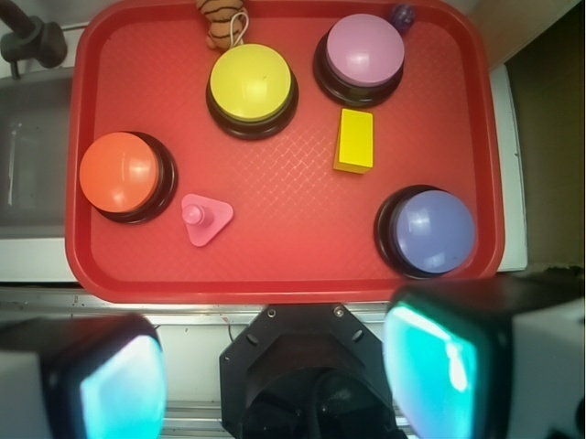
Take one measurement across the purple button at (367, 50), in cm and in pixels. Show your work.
Actual size ~ 7.1 cm
Endpoints: (327, 50), (404, 50)
Size in pixels = 404 - 327 = 77 px
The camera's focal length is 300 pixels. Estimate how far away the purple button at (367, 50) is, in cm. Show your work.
Depth = focal length * actual size / size in pixels = 300 * 7.1 / 77 = 27.7 cm
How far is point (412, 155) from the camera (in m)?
0.29
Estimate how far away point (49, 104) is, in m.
0.29
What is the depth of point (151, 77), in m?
0.29
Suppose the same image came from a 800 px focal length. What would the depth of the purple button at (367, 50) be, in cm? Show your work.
Depth = focal length * actual size / size in pixels = 800 * 7.1 / 77 = 73.8 cm
